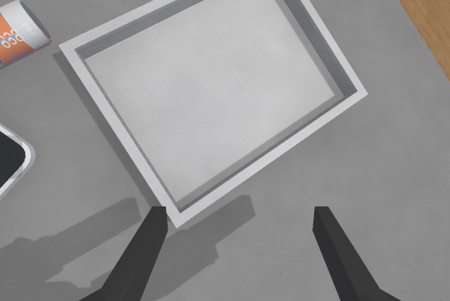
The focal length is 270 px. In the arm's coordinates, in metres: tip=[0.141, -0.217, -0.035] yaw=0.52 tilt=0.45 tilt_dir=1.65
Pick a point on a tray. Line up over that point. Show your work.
Tray: at (216, 79)
Where the gripper would land: (228, 205)
Error right in the image ~ -0.010 m
Error up in the image ~ 0.089 m
Image right, in the arm's axes = (cos(yaw), sin(yaw)) = (cos(0.52), sin(0.52)) = (0.868, 0.497)
Image up, in the arm's axes = (-sin(yaw), cos(yaw)) = (-0.497, 0.868)
Move = error right * image right + error up * image up = -0.010 * (0.868, 0.497) + 0.089 * (-0.497, 0.868) = (-0.053, 0.072) m
Target = tip + move = (0.141, -0.217) + (-0.053, 0.072) = (0.088, -0.145) m
Distance to move = sqrt((-0.053)**2 + 0.072**2) = 0.089 m
Lined up to begin with (within 0.02 m)? 0.089 >= 0.02, so no
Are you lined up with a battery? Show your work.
Battery: at (8, 36)
Where the gripper would land: (228, 205)
Error right in the image ~ -0.128 m
Error up in the image ~ 0.100 m
Image right, in the arm's axes = (cos(yaw), sin(yaw)) = (cos(0.52), sin(0.52)) = (0.868, 0.497)
Image up, in the arm's axes = (-sin(yaw), cos(yaw)) = (-0.497, 0.868)
Move = error right * image right + error up * image up = -0.128 * (0.868, 0.497) + 0.100 * (-0.497, 0.868) = (-0.161, 0.023) m
Target = tip + move = (0.141, -0.217) + (-0.161, 0.023) = (-0.020, -0.194) m
Distance to move = sqrt((-0.161)**2 + 0.023**2) = 0.163 m
Lined up (within 0.02 m)? 0.163 >= 0.02, so no
